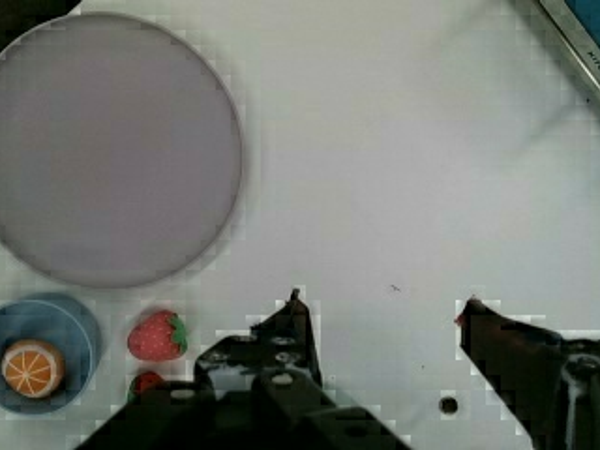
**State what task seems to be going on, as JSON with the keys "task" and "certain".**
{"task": "sorting or moving toy fruit among the table, a bowl and a plate", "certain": false}

**Estimate how far from the lens the point at (209, 134) is. [cm] Roughly is fine. Format: JSON**
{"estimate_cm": 52}

**Let me know the depth of the strawberry near (156, 336). [cm] Roughly is fine. Format: JSON**
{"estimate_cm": 52}

**Checking: how far is the point at (516, 85) from my camera right now (cm)? Roughly is fine. Format: JSON**
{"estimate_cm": 55}

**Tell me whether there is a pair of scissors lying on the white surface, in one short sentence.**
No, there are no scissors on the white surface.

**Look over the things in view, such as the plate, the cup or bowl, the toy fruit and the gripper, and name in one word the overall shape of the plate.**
Round

**Which sits further from the lens, the point at (306, 413) or the blue bowl near (72, 329)? Format: JSON**
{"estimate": "blue bowl near (72, 329)"}

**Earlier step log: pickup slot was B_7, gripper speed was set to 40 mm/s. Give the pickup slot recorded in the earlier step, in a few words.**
Pickup slot B_7

